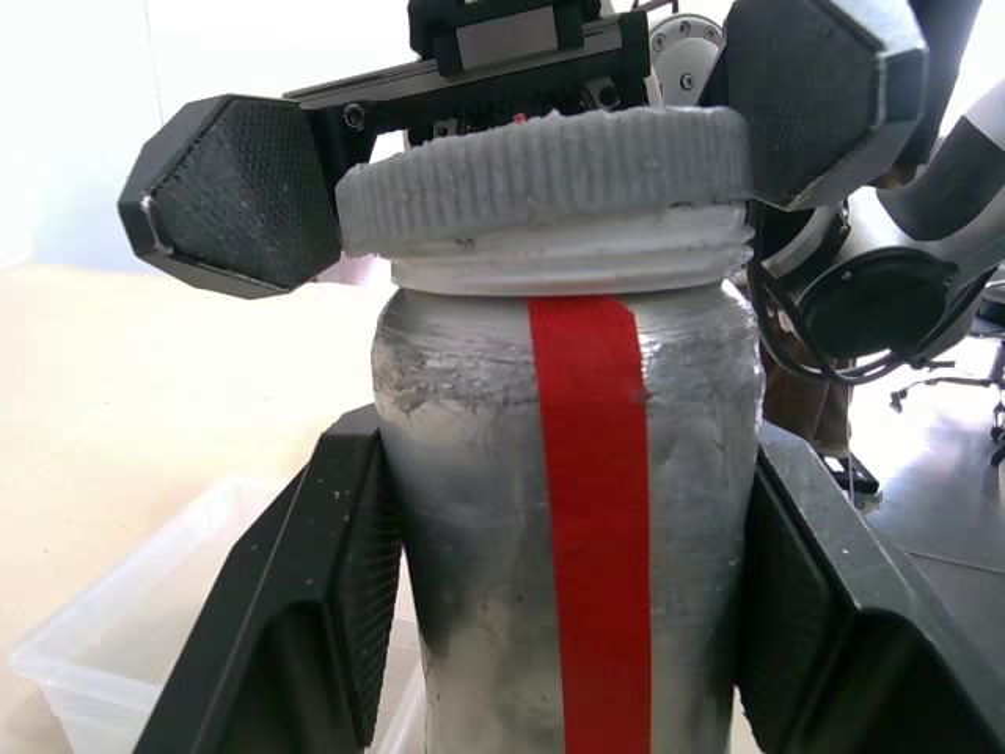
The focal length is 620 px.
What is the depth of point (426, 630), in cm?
8.0
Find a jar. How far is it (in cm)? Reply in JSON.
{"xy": [566, 517], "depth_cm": 6.2}
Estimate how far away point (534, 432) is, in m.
0.06
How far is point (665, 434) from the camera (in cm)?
6.0
